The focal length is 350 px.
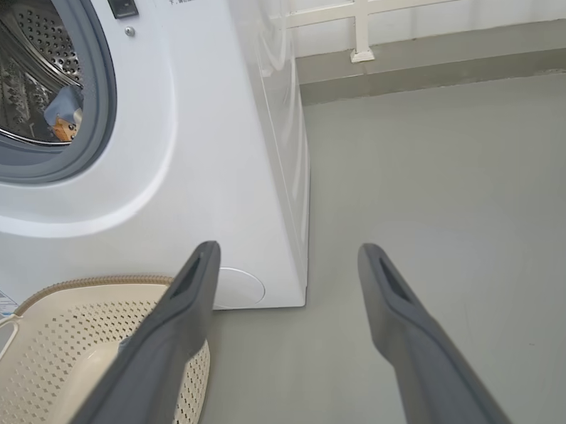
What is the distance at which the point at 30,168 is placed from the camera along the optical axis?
40.6 centimetres

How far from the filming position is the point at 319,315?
0.536 metres

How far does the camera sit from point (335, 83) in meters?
1.009

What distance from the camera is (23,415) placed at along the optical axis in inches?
18.10

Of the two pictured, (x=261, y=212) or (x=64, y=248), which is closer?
(x=261, y=212)

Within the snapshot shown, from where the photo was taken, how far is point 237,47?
28.1 centimetres

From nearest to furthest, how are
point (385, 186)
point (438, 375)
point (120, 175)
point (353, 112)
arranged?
point (438, 375)
point (120, 175)
point (385, 186)
point (353, 112)

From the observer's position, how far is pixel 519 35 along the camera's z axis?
0.994m

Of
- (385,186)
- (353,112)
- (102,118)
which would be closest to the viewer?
(102,118)

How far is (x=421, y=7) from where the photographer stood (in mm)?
1066

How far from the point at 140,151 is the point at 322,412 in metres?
0.375

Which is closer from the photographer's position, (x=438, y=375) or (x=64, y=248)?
(x=438, y=375)

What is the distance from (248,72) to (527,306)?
1.560ft

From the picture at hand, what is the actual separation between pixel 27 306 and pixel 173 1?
464mm

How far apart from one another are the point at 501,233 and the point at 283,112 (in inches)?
16.22

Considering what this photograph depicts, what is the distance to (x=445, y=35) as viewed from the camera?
1092mm

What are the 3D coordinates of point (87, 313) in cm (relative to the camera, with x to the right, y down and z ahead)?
(-29.6, 15.4, 53.2)

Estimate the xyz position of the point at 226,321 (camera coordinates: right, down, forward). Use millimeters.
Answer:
(-87, 172, 557)

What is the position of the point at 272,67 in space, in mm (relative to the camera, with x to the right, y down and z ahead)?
(-12, -165, 398)

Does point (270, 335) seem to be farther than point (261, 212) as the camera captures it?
Yes

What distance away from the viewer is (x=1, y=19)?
51.7 cm

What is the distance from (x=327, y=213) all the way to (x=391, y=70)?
0.536 meters

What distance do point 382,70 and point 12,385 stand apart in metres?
1.045
